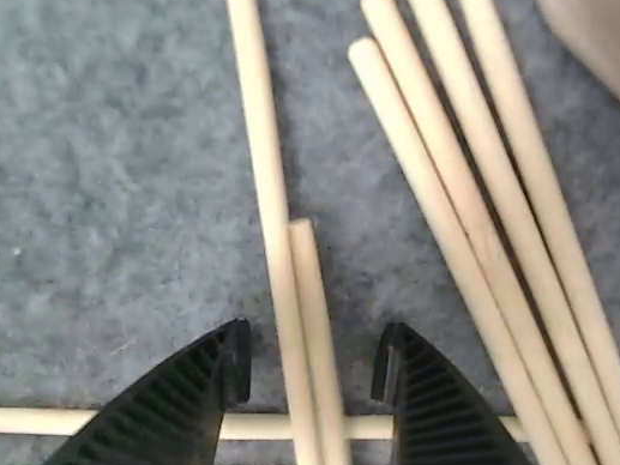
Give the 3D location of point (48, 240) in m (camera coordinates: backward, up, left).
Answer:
(-0.128, -0.002, 0.063)

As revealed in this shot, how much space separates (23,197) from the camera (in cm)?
12.5

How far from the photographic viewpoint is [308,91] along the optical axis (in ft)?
0.395

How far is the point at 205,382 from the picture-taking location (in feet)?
0.353

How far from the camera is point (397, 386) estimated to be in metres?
0.111

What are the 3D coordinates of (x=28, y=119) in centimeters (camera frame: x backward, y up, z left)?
(-12.0, 2.5, 6.3)

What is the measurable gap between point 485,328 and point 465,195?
3.2 cm

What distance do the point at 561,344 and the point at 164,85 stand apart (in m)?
0.108

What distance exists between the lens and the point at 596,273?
132 mm

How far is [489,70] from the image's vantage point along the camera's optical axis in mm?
116

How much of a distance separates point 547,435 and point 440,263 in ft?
0.157

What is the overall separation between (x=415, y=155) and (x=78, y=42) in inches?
3.00

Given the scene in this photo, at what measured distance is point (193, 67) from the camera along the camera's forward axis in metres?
0.118

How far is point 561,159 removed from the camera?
125 millimetres

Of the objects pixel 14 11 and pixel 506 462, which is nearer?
pixel 506 462

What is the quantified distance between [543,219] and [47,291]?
118 mm

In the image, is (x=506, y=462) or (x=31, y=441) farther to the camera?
(x=31, y=441)

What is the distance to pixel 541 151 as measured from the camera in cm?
12.0

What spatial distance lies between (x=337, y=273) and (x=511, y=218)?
0.133 ft

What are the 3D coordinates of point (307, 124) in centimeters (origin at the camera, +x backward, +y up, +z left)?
(-12.2, 2.4, 0.1)

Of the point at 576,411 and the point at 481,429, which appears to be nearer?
the point at 481,429
